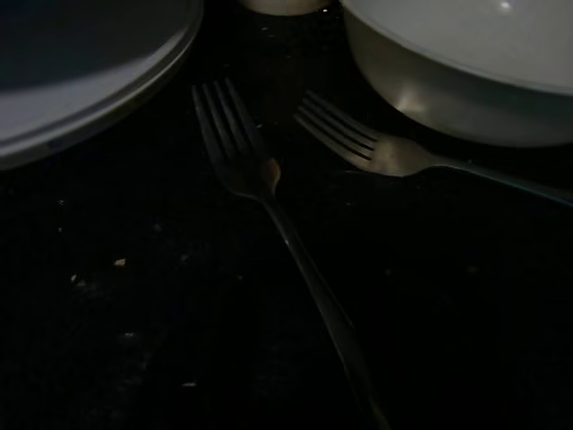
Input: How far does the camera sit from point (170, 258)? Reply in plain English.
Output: Point (170, 258) is at a depth of 11.4cm.
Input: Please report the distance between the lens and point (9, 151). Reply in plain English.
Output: From the lens, point (9, 151) is about 13.3cm away.
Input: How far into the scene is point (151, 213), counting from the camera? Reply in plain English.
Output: The distance from the camera to point (151, 213) is 13.0cm.
